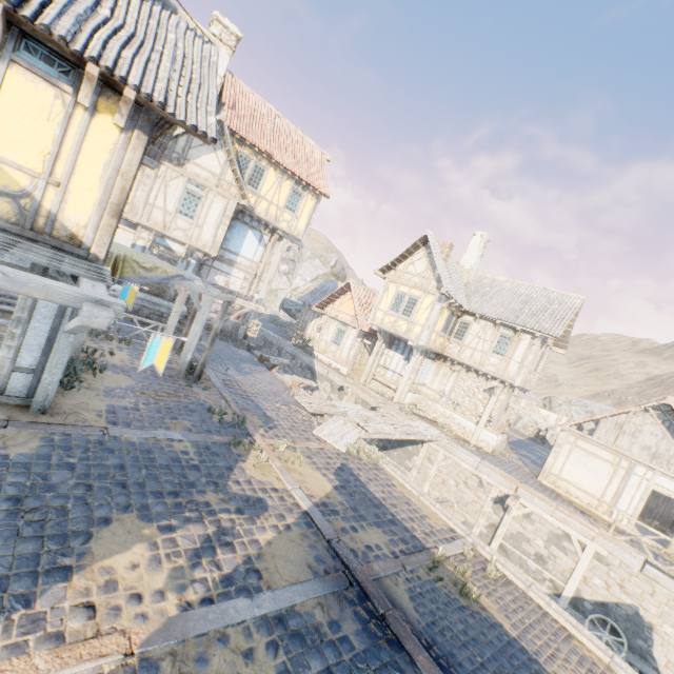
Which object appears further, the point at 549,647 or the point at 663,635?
the point at 663,635

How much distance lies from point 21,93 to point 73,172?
1122mm

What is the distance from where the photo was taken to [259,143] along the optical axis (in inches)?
683

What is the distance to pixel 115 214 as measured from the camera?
242 inches

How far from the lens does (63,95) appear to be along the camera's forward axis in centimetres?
533

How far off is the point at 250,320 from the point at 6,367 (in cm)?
1478

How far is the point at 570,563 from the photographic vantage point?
42.9 feet

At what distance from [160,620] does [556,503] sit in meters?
15.5

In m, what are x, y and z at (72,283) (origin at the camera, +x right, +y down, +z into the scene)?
(-4.65, -0.93, 5.92)

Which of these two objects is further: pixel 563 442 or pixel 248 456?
pixel 563 442

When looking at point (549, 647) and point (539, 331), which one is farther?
point (539, 331)

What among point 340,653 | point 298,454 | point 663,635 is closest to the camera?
point 340,653

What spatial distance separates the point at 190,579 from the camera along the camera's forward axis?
429cm

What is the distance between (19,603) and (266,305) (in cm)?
4978

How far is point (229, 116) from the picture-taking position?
16297 millimetres

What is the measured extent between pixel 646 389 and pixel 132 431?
96307 mm

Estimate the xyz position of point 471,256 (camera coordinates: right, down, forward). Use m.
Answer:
(8.90, -5.34, 22.33)

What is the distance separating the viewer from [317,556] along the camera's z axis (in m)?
5.61

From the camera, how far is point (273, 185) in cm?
1853

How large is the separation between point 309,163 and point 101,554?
68.0ft

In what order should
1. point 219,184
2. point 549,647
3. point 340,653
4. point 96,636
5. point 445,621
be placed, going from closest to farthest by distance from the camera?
1. point 96,636
2. point 340,653
3. point 445,621
4. point 549,647
5. point 219,184

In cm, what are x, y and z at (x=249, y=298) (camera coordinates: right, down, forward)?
(-526, -230, 2014)

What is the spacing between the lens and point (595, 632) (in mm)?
11875
